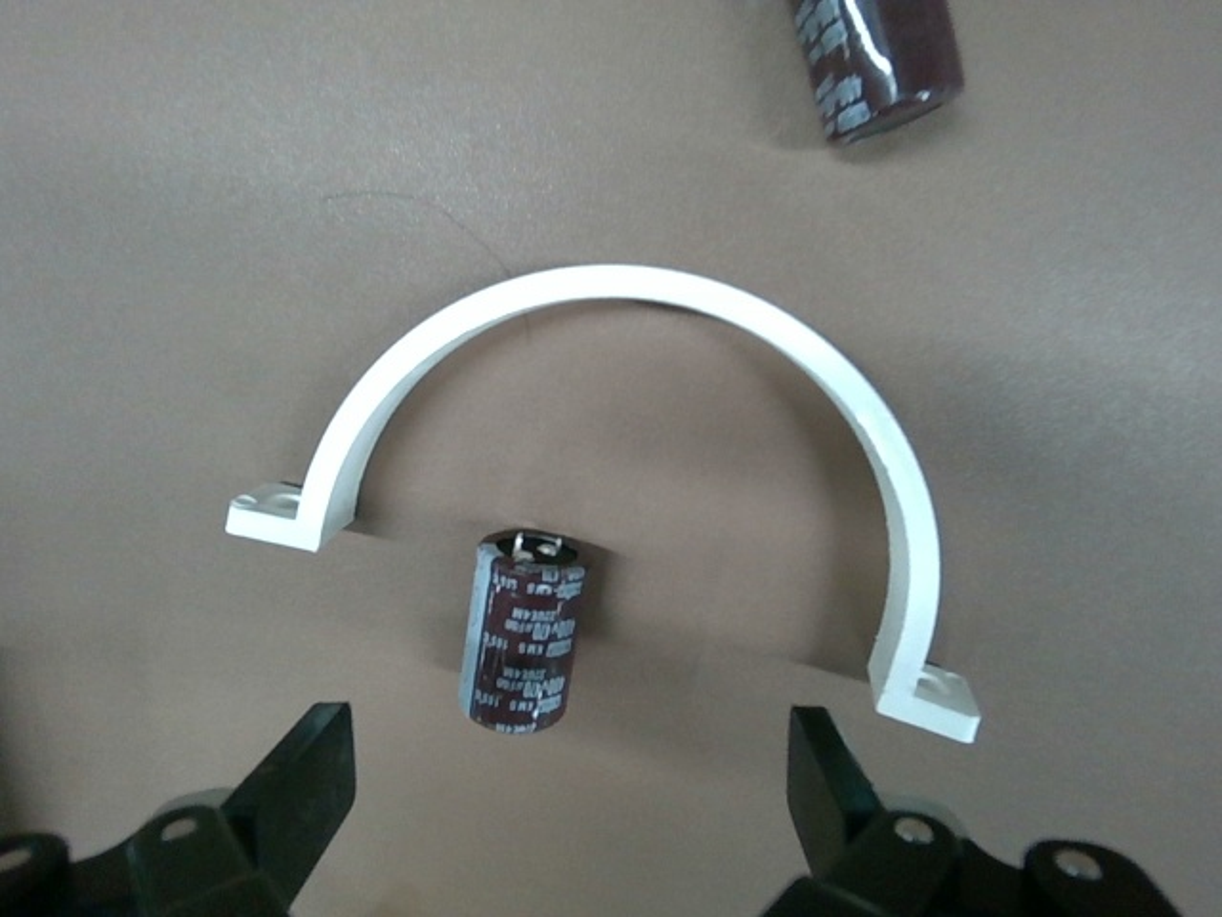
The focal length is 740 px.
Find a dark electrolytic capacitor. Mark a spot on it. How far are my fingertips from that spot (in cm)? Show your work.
Where the fingertips would meet: at (570, 746), depth ~ 16.4 cm
Dark electrolytic capacitor: at (526, 631), depth ~ 18.4 cm
Ahead = object depth - fingertip depth = 18.4 - 16.4 = 2.0 cm
Right of the fingertips ~ -1.2 cm
Down from the fingertips ~ -2.1 cm
Straight-line distance = sqrt(ahead**2 + right**2 + down**2) = sqrt(2.0**2 + (-1.2)**2 + (-2.1)**2) = 3.1 cm
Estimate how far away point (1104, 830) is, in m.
0.214
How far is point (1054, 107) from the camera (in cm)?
17.4
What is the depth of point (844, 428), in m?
0.194
